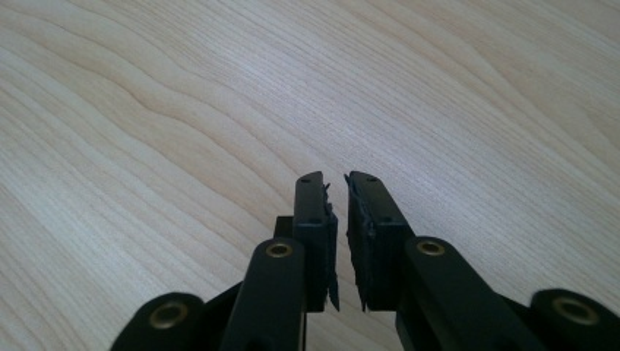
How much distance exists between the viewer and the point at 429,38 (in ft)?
0.544

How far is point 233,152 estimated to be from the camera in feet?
0.492

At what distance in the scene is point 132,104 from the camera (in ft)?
0.517

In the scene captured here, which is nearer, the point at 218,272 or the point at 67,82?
the point at 218,272

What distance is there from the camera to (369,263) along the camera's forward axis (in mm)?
76

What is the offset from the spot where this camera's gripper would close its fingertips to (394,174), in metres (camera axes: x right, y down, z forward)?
(0.030, -0.007, 0.033)

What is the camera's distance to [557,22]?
0.168m

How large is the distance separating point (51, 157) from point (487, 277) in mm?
205

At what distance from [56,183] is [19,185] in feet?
0.056

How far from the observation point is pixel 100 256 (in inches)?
5.41

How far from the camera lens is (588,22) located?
0.548ft

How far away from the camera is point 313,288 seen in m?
0.077

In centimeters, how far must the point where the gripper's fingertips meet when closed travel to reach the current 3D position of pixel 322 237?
3.8

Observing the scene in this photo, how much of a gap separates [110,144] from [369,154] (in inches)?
4.88

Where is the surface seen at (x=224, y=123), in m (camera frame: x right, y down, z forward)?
(-0.041, -0.025, 0.154)

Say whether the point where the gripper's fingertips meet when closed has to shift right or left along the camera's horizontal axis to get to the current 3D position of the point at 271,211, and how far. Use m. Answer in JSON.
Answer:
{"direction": "left", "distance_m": 0.026}

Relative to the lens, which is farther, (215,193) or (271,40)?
(271,40)

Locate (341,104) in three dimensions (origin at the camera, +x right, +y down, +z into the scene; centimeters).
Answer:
(1.6, -3.5, 15.6)

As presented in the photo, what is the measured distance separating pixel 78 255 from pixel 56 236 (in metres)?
0.014

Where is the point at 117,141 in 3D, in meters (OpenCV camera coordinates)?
(-0.092, -0.016, 0.152)

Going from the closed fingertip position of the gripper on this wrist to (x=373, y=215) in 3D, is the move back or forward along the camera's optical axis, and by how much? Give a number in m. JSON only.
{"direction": "back", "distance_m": 0.035}

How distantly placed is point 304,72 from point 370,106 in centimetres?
3.8

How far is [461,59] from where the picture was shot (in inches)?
6.38

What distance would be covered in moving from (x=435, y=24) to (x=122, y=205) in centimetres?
18.0
